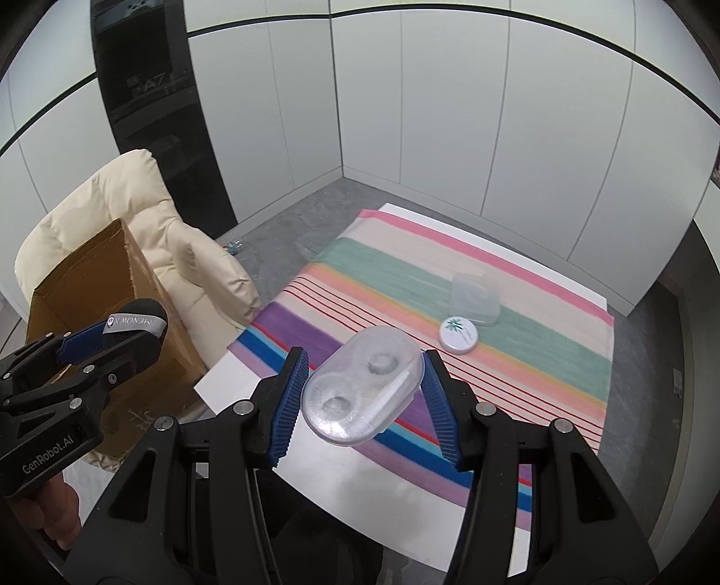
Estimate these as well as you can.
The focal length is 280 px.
The small white round tin at (459, 334) has a depth from the camera of 369 mm.
Relative to the camera, the point at (235, 159) sits at a depth of 1074 mm.
The depth of the striped cloth at (383, 275) is 472 mm.
Seen from the camera, the point at (498, 195) lies at a depth of 1070 mm.
The estimated distance from the striped cloth at (383, 275) to the point at (498, 195) is 907 mm.
The small white round tin at (459, 334) and the point at (392, 276) sit about 156 mm from each other.
The nearer to the camera, of the point at (488, 225) and the point at (392, 276), is the point at (392, 276).
